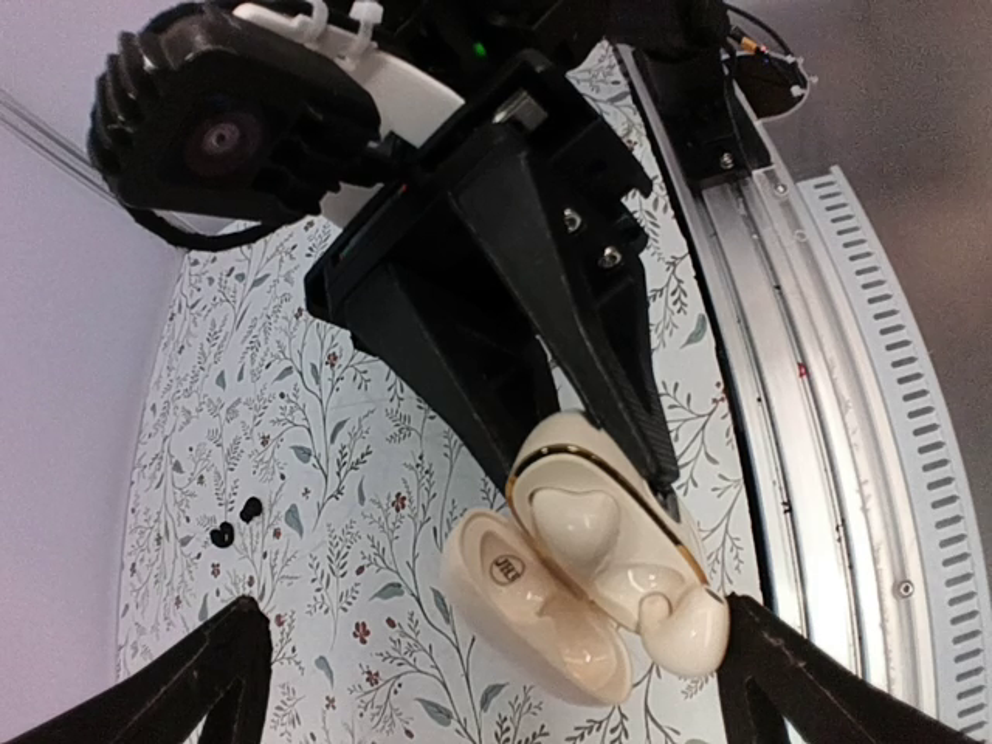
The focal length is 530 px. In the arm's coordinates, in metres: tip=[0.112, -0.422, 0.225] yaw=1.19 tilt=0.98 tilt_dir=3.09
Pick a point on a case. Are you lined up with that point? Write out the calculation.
Case: pixel (597, 520)
Spot straight below the gripper: (493, 632)
Error right in the picture ≈ 0.023 m
Error up in the picture ≈ 0.020 m
Picture right, in the arm's axes = (cos(yaw), sin(yaw)) = (cos(1.19), sin(1.19)) = (0.372, 0.928)
Picture up, in the arm's axes = (-sin(yaw), cos(yaw)) = (-0.928, 0.372)
Move = error right × picture right + error up × picture up = 0.023 × (0.372, 0.928) + 0.020 × (-0.928, 0.372) = (-0.010, 0.029) m
New position = tip + move = (0.112, -0.422) + (-0.010, 0.029) = (0.102, -0.393) m
Distance to move = √((-0.010)² + 0.029²) = 0.031 m
Lined up (within 0.02 m)? 0.031 ≥ 0.02, so no
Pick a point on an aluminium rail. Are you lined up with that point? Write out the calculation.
Aluminium rail: pixel (806, 388)
Spot straight below the gripper: (493, 632)
Error right in the picture ≈ 0.104 m
Error up in the picture ≈ 0.116 m
Picture right, in the arm's axes = (cos(yaw), sin(yaw)) = (cos(1.19), sin(1.19)) = (0.372, 0.928)
Picture up, in the arm's axes = (-sin(yaw), cos(yaw)) = (-0.928, 0.372)
Move = error right × picture right + error up × picture up = 0.104 × (0.372, 0.928) + 0.116 × (-0.928, 0.372) = (-0.069, 0.140) m
New position = tip + move = (0.112, -0.422) + (-0.069, 0.140) = (0.043, -0.282) m
Distance to move = √((-0.069)² + 0.140²) = 0.156 m
Lined up (within 0.02 m)? 0.156 ≥ 0.02, so no
